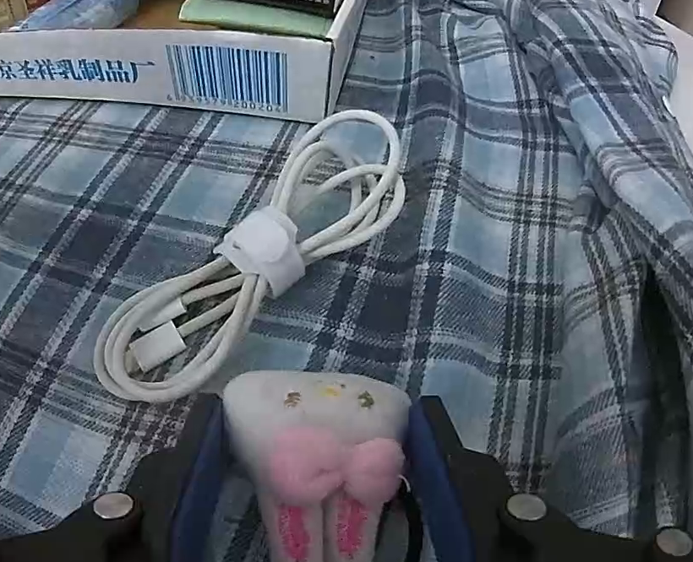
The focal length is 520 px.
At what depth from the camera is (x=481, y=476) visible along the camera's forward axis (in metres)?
0.09

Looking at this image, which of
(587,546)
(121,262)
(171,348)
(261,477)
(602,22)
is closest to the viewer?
(587,546)

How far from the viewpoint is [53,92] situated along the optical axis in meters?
0.20

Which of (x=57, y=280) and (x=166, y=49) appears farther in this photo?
(x=166, y=49)

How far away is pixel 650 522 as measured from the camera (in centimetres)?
10.5

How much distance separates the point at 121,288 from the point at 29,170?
0.268ft

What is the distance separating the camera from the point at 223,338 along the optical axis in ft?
0.43

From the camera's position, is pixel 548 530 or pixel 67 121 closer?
pixel 548 530

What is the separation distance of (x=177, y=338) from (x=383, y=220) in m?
0.07

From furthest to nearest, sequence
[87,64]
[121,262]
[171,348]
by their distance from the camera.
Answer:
[87,64] → [121,262] → [171,348]

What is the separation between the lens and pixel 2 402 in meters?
0.13

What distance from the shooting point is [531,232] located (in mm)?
178

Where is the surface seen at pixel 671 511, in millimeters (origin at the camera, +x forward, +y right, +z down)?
(105, 85, 59)

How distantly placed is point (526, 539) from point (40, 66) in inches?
9.57

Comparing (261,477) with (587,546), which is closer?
(587,546)

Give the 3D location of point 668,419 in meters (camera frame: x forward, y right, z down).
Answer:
(0.122, 0.091, 0.039)

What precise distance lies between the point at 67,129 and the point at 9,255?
2.76 inches

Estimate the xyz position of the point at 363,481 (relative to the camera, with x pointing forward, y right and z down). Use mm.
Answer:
(99, 4, 40)

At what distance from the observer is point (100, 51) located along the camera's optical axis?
0.588 ft

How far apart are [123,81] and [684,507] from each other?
24.8 cm

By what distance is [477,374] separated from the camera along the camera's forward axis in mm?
139

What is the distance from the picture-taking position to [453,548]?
0.07 m
